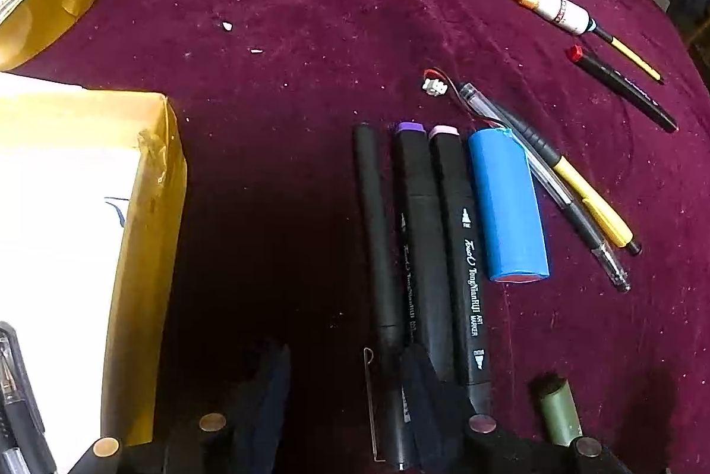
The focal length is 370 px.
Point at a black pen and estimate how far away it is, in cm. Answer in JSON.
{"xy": [418, 206], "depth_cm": 14.0}
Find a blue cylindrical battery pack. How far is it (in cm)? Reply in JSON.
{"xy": [511, 219], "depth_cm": 13.7}
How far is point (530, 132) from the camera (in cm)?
17.0
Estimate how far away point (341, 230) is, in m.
0.146
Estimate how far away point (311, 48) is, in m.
0.168
